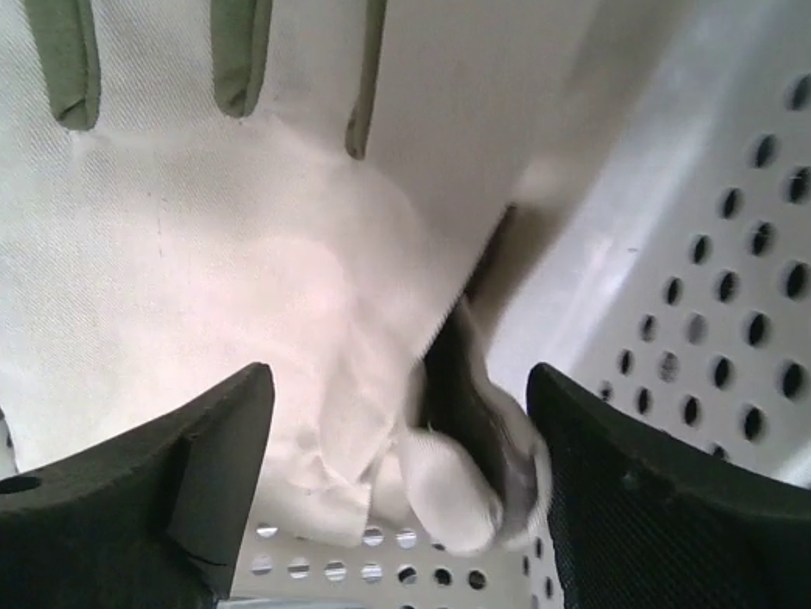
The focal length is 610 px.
side offset the fabric @ (156, 250) = 6.5 cm left
fingertip plane to the fabric @ (156, 250) = 3.2 cm
